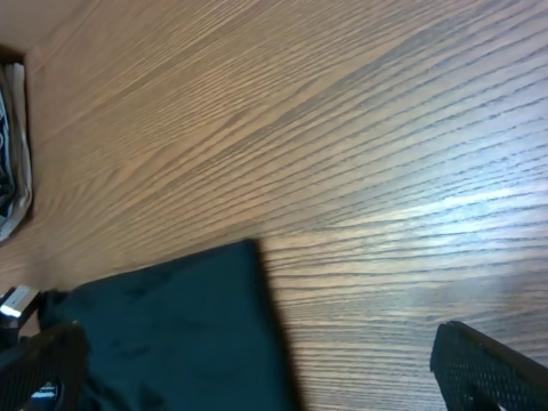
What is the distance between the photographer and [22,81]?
56.0cm

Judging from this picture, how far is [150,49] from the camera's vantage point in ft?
1.358

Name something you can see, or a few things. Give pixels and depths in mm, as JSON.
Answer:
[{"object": "shirt", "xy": [172, 331], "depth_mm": 349}]

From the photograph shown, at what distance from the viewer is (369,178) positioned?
273 mm

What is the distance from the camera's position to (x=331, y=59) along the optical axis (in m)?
0.296

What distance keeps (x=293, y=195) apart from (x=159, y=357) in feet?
0.696

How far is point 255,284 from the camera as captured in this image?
1.010 ft

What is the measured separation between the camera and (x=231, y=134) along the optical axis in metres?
0.344

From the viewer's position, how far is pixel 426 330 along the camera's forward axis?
24.6cm

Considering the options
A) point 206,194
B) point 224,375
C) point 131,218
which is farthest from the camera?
point 131,218

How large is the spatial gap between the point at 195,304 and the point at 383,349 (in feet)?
0.539

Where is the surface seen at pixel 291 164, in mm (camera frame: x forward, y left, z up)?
(308, -14, 33)

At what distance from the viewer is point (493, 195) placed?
232 millimetres

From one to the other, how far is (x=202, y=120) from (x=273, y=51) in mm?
95

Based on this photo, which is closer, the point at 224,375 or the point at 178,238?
the point at 224,375

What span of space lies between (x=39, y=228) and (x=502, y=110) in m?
0.558

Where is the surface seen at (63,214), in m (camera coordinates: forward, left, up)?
(0.482, 0.281, -0.012)

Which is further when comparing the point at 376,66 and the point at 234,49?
the point at 234,49
